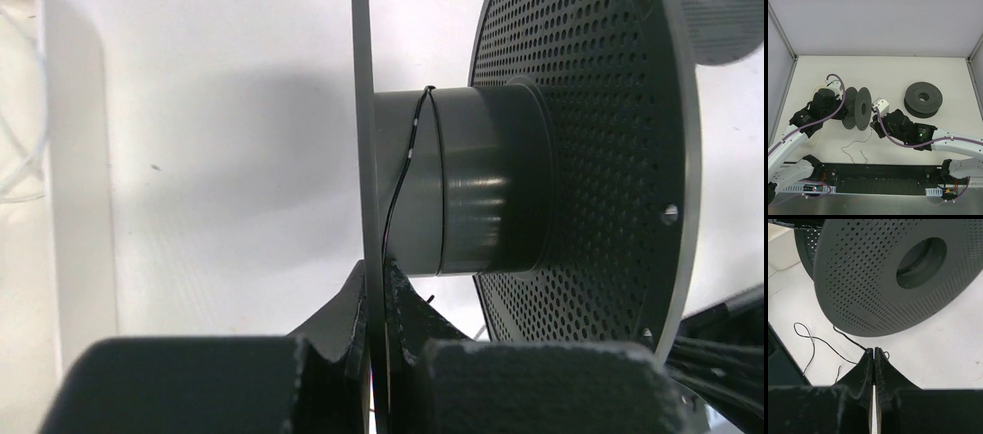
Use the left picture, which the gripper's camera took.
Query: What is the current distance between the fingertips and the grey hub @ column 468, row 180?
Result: 47 millimetres from the fingertips.
